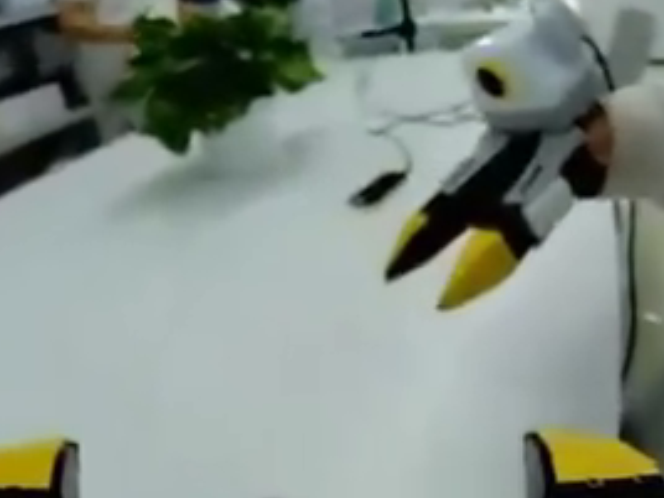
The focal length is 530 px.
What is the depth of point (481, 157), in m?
0.340
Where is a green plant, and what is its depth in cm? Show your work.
Position in the image: (196, 73)
Edges: (129, 103), (288, 18)
Apparent span = sqrt((288 - 129)**2 + (103 - 18)**2) = 180 px
True span ~ 30.1 cm
Distance from the camera = focal length * true span / apparent span = 530 * 30.1 / 180 = 88.6 cm
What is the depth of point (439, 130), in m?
0.978
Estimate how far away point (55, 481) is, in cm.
8.6
